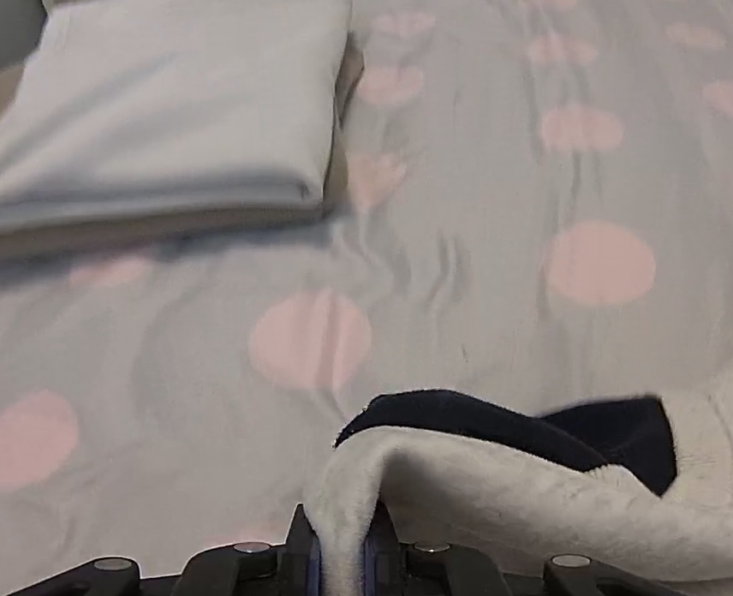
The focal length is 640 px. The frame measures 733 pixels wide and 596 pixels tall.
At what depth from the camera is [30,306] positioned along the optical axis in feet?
1.37

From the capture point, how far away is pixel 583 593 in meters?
0.08

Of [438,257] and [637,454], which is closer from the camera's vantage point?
[637,454]

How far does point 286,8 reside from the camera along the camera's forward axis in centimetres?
50.5

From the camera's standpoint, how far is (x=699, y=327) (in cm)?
33.0

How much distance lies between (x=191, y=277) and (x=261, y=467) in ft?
0.50

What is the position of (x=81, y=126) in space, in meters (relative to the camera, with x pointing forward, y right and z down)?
(0.403, -0.193, -0.122)

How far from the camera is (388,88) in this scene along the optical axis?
0.55 metres

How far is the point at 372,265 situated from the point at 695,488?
0.767ft

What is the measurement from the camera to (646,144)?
45.8 cm

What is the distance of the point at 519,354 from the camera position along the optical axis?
337 mm

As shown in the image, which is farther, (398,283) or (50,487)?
(398,283)

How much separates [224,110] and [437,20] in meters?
0.35

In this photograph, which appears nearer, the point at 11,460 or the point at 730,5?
the point at 11,460

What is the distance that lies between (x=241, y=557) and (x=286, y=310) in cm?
28.5

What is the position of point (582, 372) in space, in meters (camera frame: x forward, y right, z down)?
(0.324, 0.114, 0.037)

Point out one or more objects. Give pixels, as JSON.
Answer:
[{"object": "sweatshirt", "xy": [641, 505]}]

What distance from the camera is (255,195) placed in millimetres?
389
